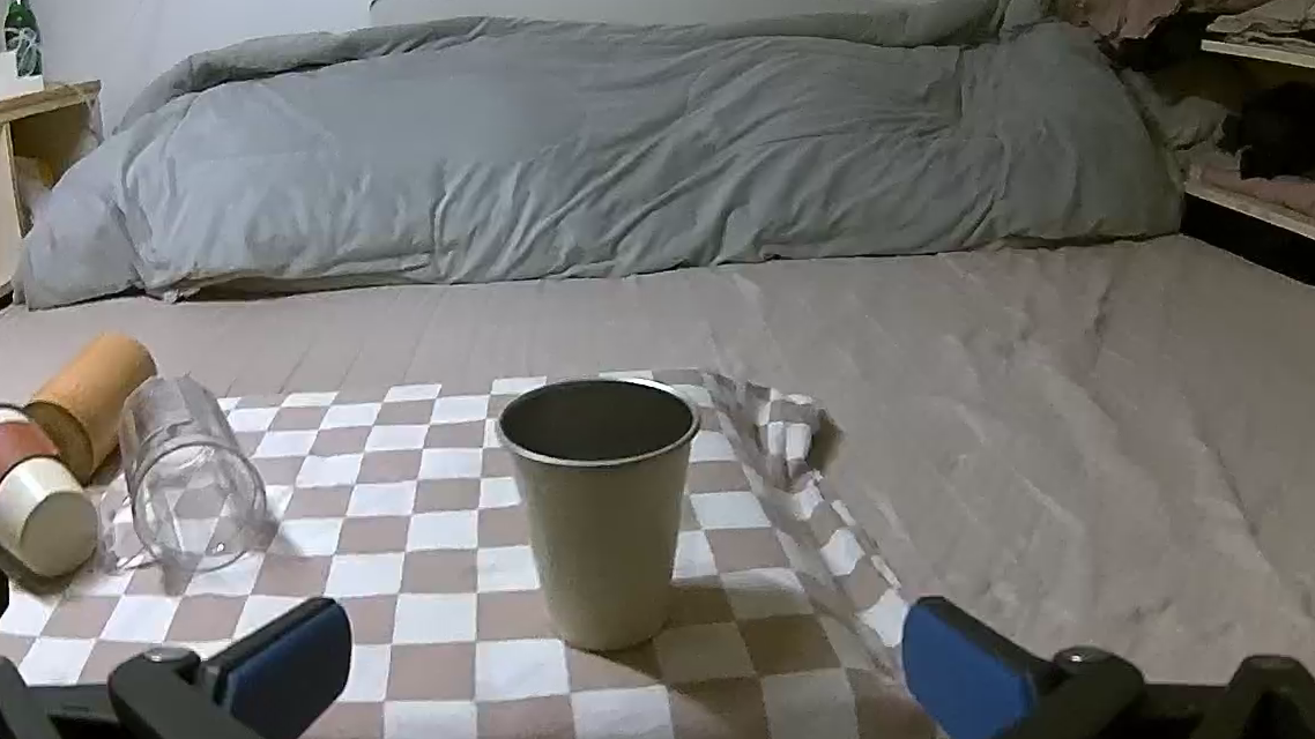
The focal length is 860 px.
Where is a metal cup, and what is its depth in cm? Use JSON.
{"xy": [604, 521], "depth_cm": 33.4}
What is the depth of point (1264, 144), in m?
1.197
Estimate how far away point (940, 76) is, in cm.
139.3
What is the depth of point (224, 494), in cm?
48.1
